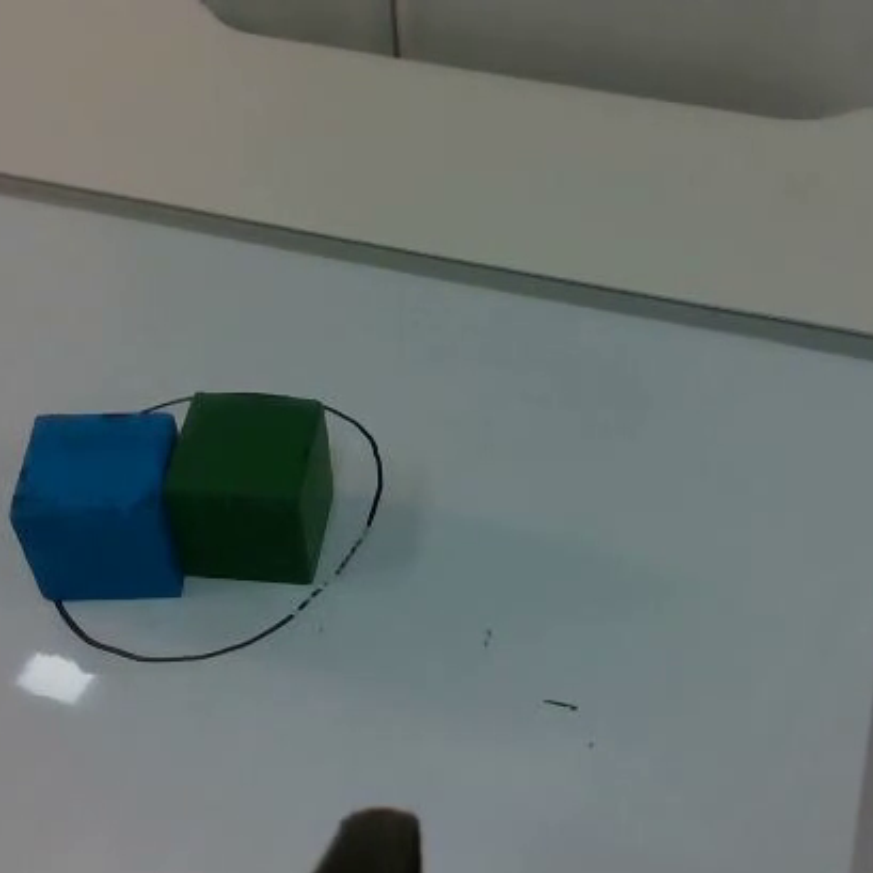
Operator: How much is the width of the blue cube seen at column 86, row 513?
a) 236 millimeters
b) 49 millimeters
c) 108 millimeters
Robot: b)
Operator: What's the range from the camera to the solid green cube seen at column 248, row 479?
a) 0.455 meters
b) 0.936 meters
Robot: a)
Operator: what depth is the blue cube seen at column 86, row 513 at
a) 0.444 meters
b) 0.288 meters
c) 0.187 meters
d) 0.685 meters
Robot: a)
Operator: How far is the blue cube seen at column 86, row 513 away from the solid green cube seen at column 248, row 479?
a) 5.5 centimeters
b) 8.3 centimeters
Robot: a)
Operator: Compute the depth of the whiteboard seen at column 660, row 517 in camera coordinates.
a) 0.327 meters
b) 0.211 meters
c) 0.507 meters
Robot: c)
